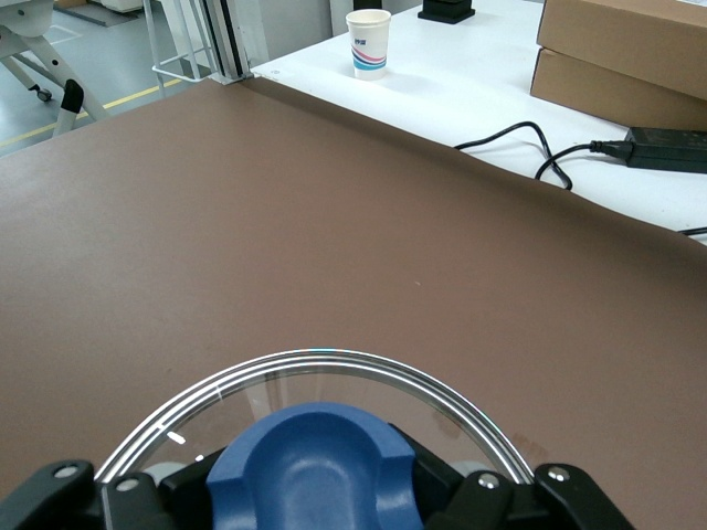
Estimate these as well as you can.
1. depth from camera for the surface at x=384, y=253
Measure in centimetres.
approximately 39.9 cm
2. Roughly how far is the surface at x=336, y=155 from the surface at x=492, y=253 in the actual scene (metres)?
approximately 0.237 m
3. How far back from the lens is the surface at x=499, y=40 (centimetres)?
approximately 82.6 cm
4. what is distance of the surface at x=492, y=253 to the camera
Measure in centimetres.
approximately 39.4 cm
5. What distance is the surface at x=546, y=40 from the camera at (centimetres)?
approximately 59.0 cm
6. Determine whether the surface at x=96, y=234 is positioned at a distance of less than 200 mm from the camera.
no
